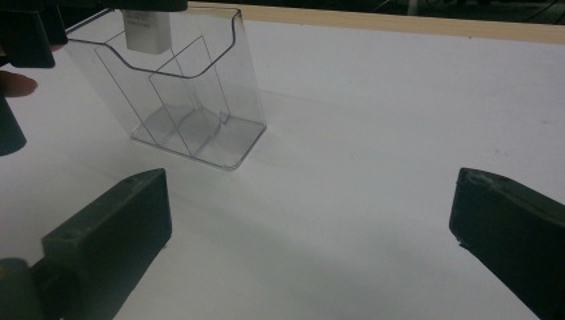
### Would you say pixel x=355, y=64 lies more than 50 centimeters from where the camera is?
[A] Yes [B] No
B

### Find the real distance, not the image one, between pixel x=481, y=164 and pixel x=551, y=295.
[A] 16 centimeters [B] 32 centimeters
A

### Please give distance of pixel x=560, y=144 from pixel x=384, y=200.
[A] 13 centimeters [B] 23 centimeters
A

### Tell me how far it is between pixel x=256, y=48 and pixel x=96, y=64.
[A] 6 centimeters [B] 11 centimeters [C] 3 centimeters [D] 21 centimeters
D

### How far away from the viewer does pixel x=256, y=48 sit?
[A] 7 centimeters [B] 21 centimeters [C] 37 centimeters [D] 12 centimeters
C

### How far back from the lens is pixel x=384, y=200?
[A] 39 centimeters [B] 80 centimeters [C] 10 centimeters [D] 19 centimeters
D

